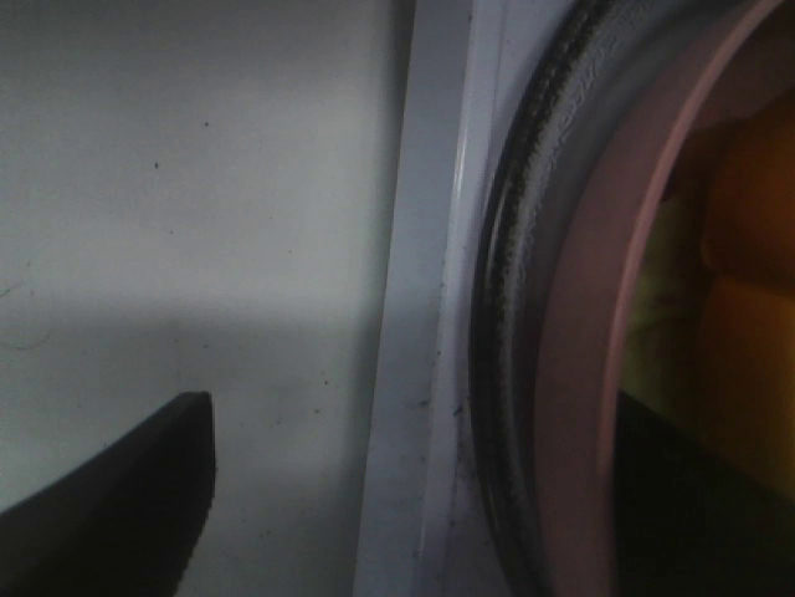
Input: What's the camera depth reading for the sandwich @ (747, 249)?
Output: approximately 128 mm
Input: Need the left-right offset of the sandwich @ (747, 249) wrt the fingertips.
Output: right by 72 mm
